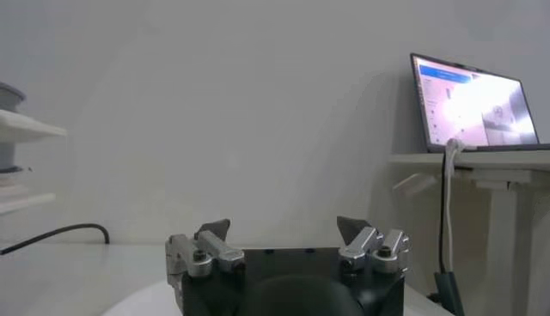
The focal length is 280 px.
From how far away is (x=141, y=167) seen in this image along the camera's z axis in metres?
0.55

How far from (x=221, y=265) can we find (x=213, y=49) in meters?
0.53

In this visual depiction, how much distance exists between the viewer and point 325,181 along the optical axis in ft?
2.09

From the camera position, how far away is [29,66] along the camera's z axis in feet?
1.65

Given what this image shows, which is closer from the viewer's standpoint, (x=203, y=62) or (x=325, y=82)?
(x=203, y=62)

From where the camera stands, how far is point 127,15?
0.54 meters

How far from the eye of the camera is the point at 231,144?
1.933ft

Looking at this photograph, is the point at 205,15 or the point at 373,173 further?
the point at 373,173

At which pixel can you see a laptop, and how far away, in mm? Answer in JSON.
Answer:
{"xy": [471, 113], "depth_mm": 669}

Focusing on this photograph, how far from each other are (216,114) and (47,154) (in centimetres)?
31.3

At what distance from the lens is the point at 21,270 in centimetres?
38.7

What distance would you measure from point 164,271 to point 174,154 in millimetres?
228

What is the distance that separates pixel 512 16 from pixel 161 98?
96.1cm

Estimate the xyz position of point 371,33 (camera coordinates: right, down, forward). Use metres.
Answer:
(0.226, -0.308, 0.670)

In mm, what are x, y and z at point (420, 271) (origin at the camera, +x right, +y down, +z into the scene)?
(356, 269, 696)

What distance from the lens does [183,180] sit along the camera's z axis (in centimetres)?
56.5

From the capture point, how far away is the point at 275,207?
61.0cm
